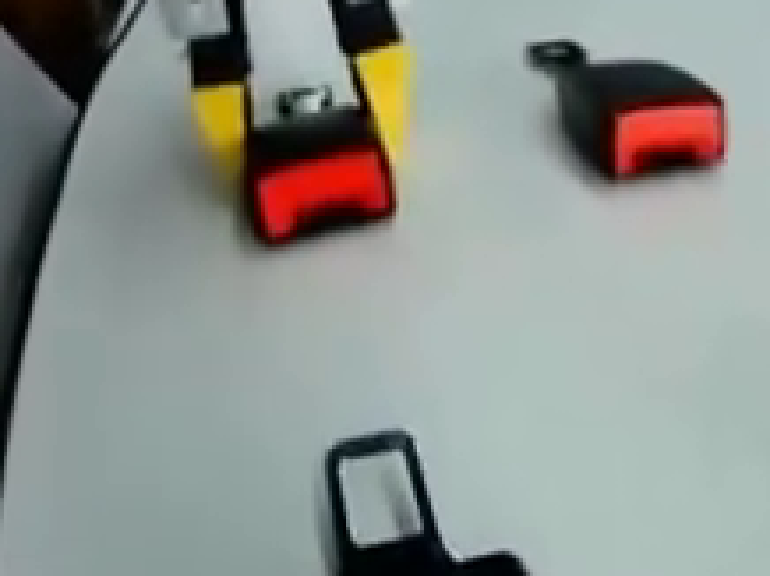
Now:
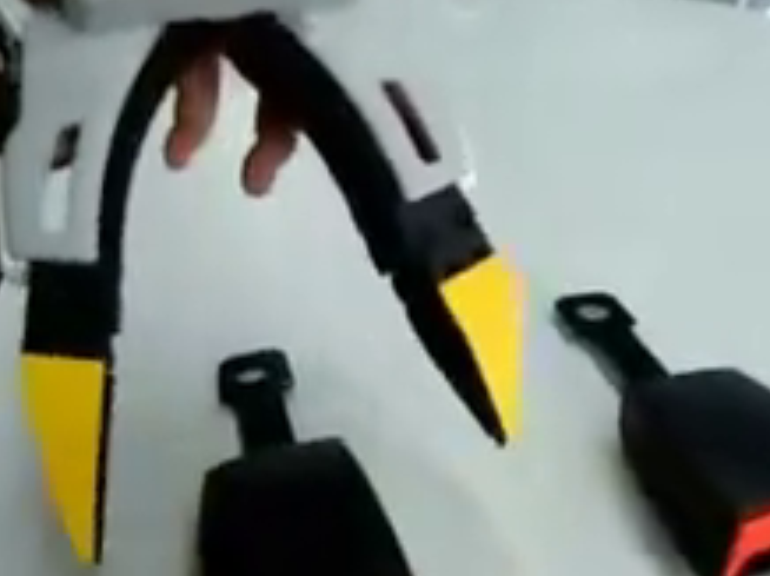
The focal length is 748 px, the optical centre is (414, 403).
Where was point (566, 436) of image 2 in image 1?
[522, 115]
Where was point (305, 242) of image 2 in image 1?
hidden
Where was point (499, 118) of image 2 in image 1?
out of view
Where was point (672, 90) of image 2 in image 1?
out of view
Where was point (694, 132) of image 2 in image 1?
out of view
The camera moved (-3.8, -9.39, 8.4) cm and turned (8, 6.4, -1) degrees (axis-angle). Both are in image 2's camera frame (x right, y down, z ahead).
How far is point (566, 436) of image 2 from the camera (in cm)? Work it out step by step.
Same point in image 1: (522, 115)
Lens distortion: too large to triangulate
Estimated depth: about 24.9 cm
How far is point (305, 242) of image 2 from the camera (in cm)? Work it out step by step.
Same point in image 1: hidden, so can't triangulate
Estimated depth: about 38.4 cm
